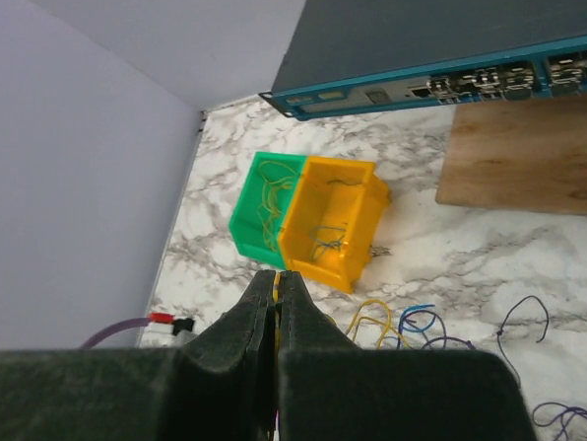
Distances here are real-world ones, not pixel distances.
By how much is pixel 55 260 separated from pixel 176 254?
236 millimetres

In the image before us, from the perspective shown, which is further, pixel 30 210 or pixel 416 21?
pixel 30 210

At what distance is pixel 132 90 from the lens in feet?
2.923

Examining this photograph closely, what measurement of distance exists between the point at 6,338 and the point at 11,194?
0.874ft

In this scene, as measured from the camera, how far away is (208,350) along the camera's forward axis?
0.071 meters

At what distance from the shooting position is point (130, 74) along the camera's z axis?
0.887 meters

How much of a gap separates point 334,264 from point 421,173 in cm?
18.9

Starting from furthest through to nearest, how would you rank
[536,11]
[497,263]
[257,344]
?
[497,263] → [536,11] → [257,344]

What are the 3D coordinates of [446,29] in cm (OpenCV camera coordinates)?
(9.7, -12.1, 24.3)

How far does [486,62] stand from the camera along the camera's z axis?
0.716ft

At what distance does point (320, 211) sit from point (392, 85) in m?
0.368

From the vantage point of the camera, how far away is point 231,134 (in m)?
0.884

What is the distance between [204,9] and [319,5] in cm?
40.5

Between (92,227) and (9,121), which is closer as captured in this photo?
(9,121)

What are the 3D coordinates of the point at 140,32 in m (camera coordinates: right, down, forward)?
(-0.304, -0.374, 0.768)

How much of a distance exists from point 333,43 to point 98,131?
0.690m

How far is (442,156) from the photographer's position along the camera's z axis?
0.553 meters

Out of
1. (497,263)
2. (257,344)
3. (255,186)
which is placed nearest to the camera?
(257,344)

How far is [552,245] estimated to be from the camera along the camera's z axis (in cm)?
43.6

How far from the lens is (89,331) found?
82.1 centimetres

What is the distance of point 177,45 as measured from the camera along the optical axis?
786mm

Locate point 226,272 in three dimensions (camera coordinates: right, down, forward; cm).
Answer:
(-13.0, 10.1, 74.8)

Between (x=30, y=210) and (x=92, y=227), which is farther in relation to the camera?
(x=92, y=227)
